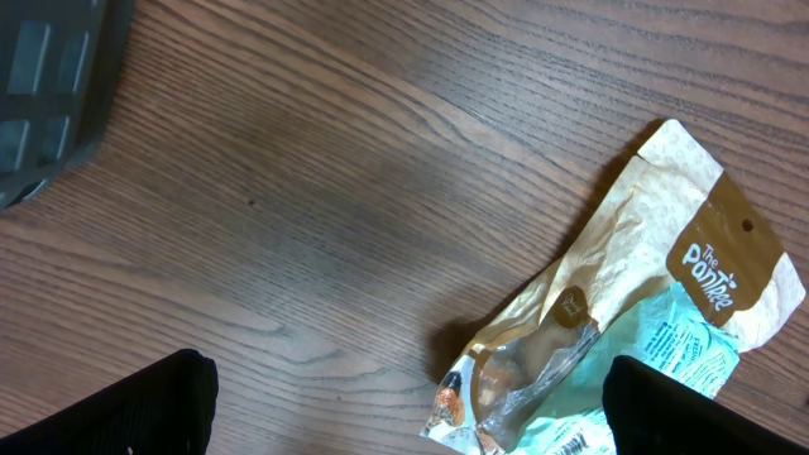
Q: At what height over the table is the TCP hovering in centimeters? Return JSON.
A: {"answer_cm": 14.7}
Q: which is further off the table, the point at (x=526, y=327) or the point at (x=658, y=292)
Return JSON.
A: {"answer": "point at (x=658, y=292)"}
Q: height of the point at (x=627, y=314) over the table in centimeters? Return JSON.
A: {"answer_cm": 4.4}
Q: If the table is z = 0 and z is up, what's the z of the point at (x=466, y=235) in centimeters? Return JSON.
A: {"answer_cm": 0.0}
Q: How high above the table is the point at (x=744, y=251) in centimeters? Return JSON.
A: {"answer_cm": 2.1}
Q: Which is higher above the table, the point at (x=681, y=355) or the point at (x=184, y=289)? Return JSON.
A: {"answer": "point at (x=681, y=355)"}
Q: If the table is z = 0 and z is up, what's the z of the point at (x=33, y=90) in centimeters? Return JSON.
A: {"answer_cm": 5.4}
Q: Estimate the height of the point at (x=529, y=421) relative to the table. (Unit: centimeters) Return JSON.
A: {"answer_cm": 5.4}
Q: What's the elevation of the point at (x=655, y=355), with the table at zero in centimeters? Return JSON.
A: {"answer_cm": 5.6}
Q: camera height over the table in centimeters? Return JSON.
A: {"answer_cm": 22.9}
